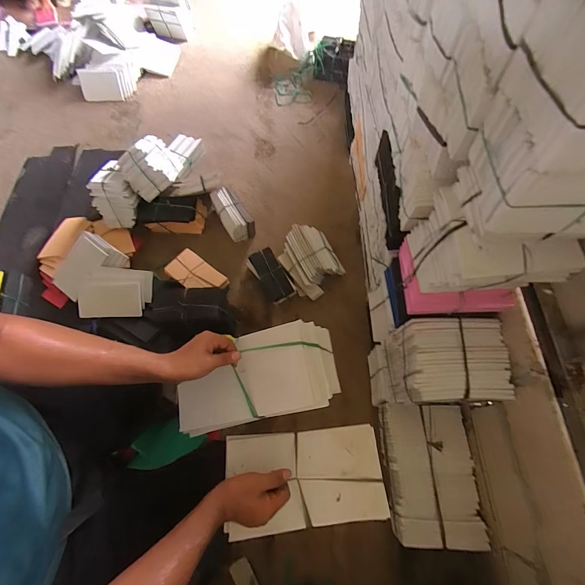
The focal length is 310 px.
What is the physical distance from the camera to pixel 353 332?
4.878 feet

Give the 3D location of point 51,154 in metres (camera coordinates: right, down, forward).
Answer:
(-1.399, -0.804, 1.788)

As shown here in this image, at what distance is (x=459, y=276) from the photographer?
73.3 cm

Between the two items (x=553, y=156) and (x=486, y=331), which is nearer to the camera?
(x=553, y=156)

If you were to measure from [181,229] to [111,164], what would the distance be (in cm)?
43.8

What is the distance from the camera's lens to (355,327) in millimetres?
1499

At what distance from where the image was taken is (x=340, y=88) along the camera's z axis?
1.965 meters

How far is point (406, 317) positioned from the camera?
1.041 m

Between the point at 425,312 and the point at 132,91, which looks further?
the point at 132,91

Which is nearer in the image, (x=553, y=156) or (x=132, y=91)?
(x=553, y=156)

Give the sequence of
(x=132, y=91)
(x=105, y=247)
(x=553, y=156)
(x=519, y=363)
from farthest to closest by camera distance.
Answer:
(x=132, y=91), (x=105, y=247), (x=519, y=363), (x=553, y=156)

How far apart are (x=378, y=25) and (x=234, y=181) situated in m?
0.975

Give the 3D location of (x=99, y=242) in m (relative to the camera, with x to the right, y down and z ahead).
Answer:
(-0.893, -0.230, 1.428)

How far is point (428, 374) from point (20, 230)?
78.55 inches

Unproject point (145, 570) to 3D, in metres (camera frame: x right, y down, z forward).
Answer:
(-0.187, 0.354, 0.391)

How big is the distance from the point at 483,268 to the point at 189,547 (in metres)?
0.755

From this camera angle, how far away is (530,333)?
866mm

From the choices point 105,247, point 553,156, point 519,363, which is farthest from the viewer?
point 105,247

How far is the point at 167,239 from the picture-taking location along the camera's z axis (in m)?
1.620

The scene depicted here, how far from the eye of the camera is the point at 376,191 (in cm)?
132.5

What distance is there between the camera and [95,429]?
1016mm

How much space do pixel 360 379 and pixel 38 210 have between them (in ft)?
6.052

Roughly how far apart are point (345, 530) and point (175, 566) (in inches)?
41.33
